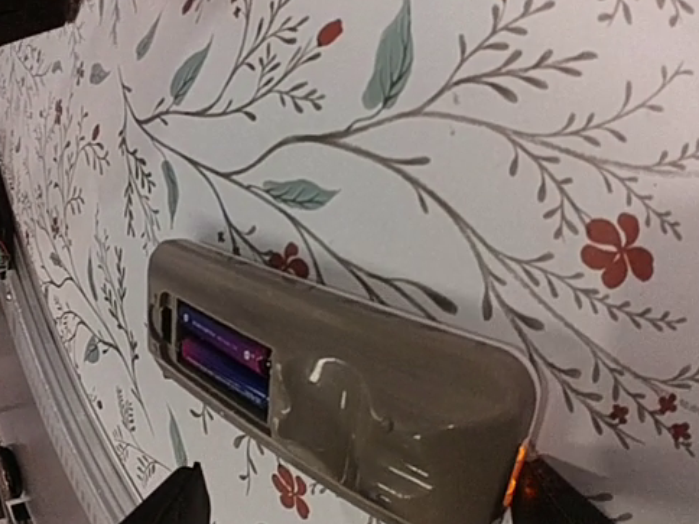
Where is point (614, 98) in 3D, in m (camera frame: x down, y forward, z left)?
(-0.030, 0.079, -0.050)

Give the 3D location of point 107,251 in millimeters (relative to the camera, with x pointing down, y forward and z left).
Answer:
(-4, 227, 121)

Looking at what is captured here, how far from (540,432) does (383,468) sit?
34mm

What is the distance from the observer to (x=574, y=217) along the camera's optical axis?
0.287 ft

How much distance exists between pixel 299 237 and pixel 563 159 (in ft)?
0.244

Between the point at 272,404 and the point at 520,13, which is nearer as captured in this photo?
the point at 520,13

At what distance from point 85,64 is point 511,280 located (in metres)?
0.265

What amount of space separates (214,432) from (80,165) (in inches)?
6.85

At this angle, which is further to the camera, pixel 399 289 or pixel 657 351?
pixel 399 289

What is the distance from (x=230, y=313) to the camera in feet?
0.413

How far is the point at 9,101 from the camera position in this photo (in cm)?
40.4

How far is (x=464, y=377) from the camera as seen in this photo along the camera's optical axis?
89 millimetres

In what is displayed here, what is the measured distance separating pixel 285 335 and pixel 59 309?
25.8 cm

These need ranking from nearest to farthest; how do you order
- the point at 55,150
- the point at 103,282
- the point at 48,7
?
the point at 48,7, the point at 103,282, the point at 55,150

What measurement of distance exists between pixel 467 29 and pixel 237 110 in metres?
0.081

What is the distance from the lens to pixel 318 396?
0.107m

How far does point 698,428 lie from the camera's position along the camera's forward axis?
0.073 meters

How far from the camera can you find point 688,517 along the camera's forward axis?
0.074m

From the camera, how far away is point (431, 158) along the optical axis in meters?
0.107

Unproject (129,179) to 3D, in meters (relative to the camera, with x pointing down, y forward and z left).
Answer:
(-0.036, 0.205, 0.099)

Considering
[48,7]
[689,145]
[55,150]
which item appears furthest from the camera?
[55,150]

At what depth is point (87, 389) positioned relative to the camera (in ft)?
0.893

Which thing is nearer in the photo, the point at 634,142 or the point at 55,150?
the point at 634,142
